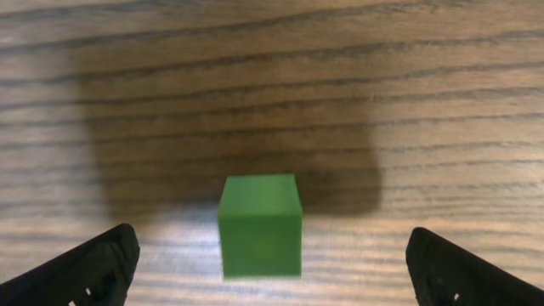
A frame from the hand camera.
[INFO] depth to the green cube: 3 in.
